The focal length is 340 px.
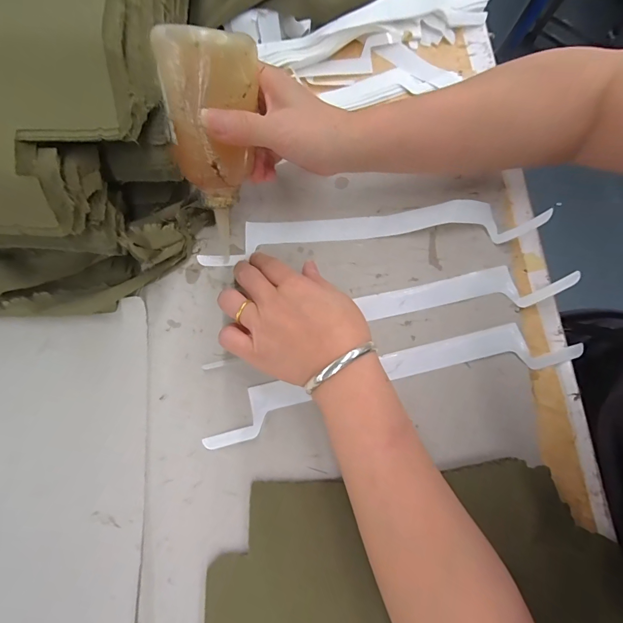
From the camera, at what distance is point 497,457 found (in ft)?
0.886

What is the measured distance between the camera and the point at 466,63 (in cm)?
36.0

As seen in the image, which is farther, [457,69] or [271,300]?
[457,69]

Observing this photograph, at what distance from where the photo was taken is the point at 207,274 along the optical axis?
32.2 centimetres

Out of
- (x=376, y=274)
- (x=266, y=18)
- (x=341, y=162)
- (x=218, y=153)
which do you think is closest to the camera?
(x=218, y=153)

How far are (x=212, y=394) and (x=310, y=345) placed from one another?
0.380ft

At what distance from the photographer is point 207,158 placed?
0.241m

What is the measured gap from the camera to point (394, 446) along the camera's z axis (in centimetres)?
20.7

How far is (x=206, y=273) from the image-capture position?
322 mm

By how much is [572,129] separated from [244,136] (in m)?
0.233

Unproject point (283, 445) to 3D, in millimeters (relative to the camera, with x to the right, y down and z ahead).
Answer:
(-23, 109, 281)

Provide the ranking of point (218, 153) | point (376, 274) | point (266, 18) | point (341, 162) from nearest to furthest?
point (218, 153)
point (341, 162)
point (376, 274)
point (266, 18)

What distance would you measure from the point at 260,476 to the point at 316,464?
0.046 m

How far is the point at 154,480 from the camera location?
0.277 meters

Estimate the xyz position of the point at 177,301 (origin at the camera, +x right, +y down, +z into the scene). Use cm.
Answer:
(-12.3, -0.9, 31.6)

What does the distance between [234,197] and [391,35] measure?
0.266 meters

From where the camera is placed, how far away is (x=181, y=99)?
0.218 meters

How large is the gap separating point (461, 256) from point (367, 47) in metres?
0.257

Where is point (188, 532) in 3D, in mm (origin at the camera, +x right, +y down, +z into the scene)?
(-96, 174, 270)

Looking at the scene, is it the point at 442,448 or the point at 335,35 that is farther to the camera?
the point at 335,35

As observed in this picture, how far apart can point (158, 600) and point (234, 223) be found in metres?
0.314

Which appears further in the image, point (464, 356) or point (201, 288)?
point (201, 288)

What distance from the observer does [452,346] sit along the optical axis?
0.959 ft
